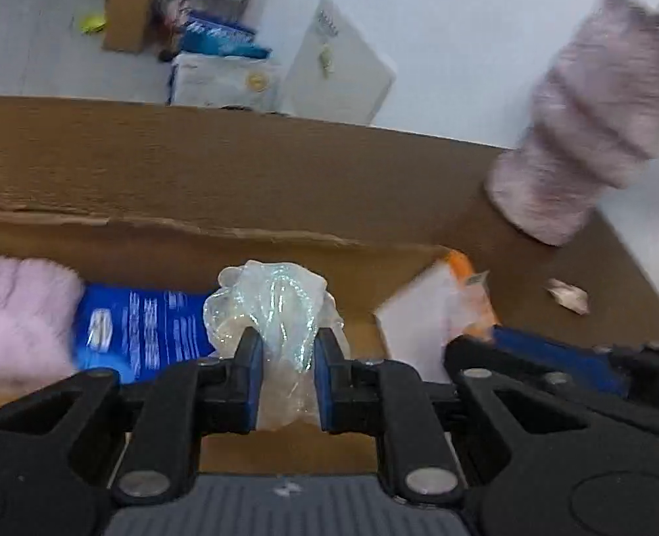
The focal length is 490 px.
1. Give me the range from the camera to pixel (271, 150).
14.4 inches.
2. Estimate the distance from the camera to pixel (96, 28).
63.4 inches.
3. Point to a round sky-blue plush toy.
Not found.
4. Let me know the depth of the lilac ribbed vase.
13.9 inches.
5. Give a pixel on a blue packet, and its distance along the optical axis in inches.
(141, 333), 7.9 inches
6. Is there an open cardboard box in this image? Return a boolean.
True
